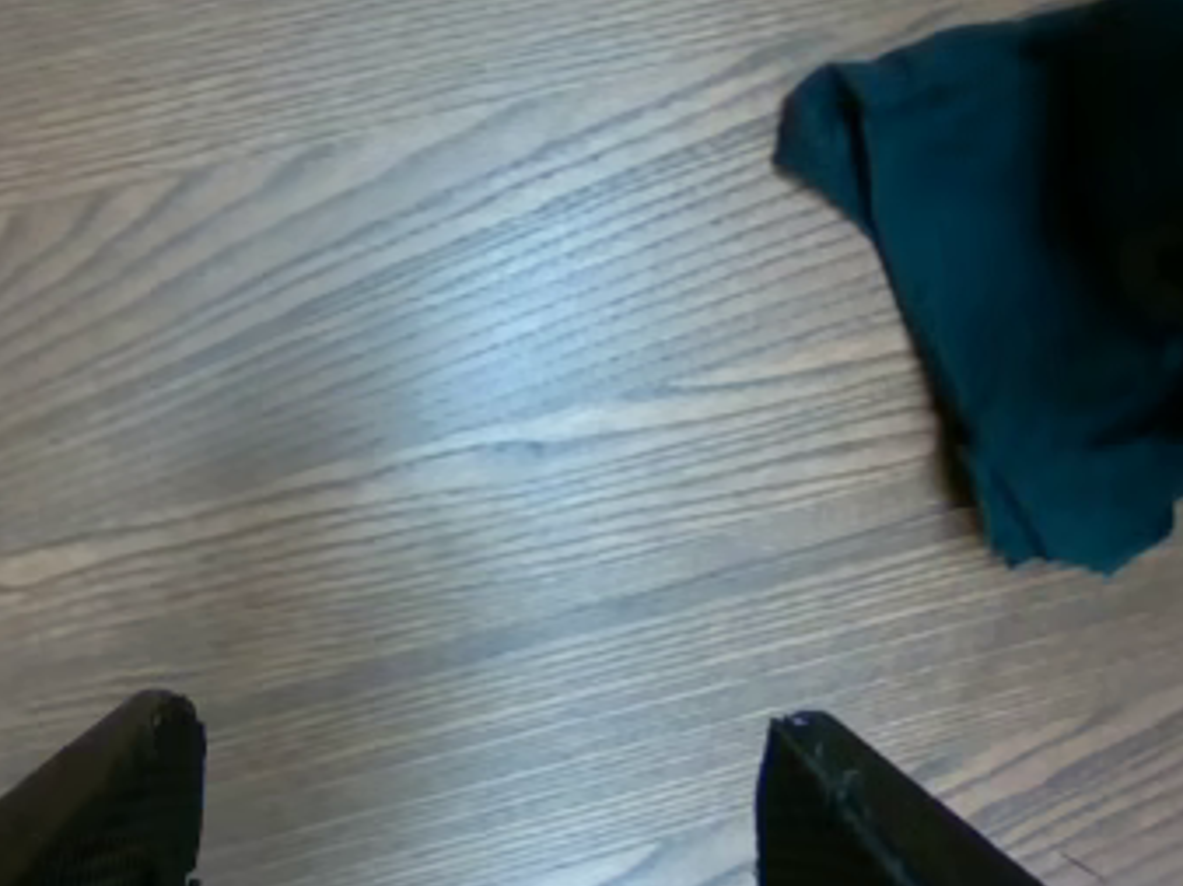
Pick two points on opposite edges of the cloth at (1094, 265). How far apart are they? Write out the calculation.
Actual span: about 20.2 cm
Opposite edges: (1011, 22), (1175, 503)
Apparent span = sqrt((1175 - 1011)^2 + (503 - 22)^2) = 508 px
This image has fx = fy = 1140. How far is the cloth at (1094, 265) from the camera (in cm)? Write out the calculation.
Depth = focal length * actual span / apparent span = 1140 * 20.2 / 508 = 45.3 cm
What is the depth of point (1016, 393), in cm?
44.3
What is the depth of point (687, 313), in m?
0.438
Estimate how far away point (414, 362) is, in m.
0.428
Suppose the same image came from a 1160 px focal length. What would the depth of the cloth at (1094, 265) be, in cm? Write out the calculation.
Depth = focal length * actual span / apparent span = 1160 * 20.2 / 508 = 46.1 cm
